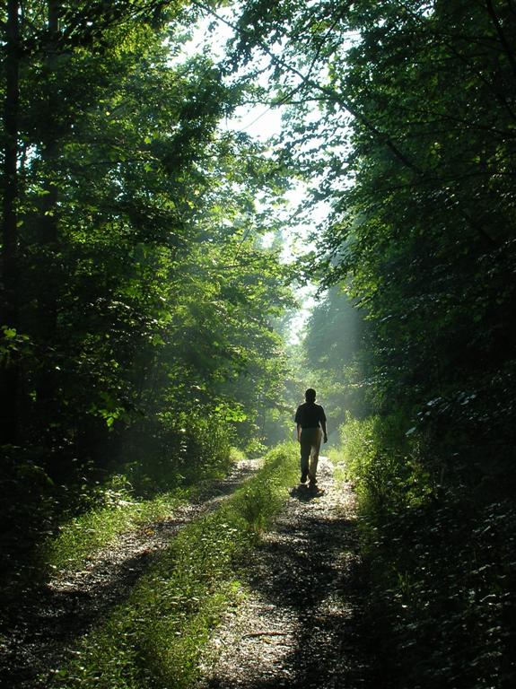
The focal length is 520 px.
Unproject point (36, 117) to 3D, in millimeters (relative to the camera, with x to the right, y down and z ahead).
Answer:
(-4033, -4139, 9484)

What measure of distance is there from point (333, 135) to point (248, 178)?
6.34 metres

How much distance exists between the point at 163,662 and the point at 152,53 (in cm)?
1378

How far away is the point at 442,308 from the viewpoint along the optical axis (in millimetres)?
7355

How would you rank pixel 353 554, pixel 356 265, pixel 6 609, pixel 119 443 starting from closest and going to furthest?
pixel 6 609 < pixel 353 554 < pixel 356 265 < pixel 119 443

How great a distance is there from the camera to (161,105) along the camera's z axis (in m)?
12.5

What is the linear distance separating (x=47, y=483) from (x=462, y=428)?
5.29 meters

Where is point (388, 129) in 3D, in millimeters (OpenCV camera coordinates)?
(2056, -3395, 8234)

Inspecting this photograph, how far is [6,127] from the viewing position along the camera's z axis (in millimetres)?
9125

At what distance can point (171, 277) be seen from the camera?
14.2 meters

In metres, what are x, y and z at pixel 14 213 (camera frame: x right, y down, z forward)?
(-4.32, -2.34, 9.27)

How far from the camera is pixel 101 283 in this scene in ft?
29.3

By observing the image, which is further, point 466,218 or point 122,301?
point 122,301

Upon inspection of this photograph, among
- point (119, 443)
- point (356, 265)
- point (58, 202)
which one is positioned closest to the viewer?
point (356, 265)

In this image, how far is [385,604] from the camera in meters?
4.94

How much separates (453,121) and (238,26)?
173 inches

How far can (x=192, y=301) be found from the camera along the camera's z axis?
13812 millimetres

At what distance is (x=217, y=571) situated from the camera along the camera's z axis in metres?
6.33

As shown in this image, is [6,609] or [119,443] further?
[119,443]

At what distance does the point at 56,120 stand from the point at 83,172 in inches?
41.2

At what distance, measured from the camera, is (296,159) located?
31.7 ft

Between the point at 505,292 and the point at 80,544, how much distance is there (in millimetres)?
6835

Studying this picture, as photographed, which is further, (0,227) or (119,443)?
(119,443)
